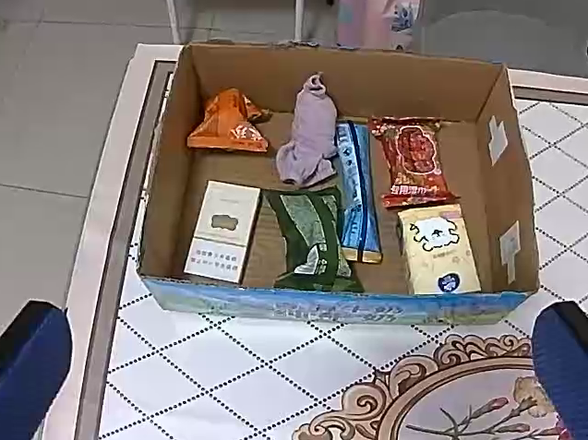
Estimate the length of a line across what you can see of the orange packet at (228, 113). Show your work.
Actual size: about 6.6 cm
Edge pixels: (227, 151), (230, 89)
Size in pixels = sqrt((230 - 227)^2 + (151 - 89)^2) = 62 px
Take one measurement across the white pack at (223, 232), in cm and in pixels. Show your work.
Actual size: about 5.6 cm
Edge pixels: (195, 226), (250, 238)
Size in pixels = sqrt((250 - 195)^2 + (238 - 226)^2) = 56 px
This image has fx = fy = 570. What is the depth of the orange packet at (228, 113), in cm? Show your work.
Depth = focal length * actual size / size in pixels = 570 * 6.6 / 62 = 60.7 cm
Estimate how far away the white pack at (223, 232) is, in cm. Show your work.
Depth = focal length * actual size / size in pixels = 570 * 5.6 / 56 = 57.0 cm
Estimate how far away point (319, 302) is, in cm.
43.7
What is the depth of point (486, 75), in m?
0.568
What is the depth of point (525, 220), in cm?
47.2
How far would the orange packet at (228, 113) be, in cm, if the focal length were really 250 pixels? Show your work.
Depth = focal length * actual size / size in pixels = 250 * 6.6 / 62 = 26.6 cm
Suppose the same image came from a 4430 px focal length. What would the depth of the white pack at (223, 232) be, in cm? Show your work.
Depth = focal length * actual size / size in pixels = 4430 * 5.6 / 56 = 443.0 cm
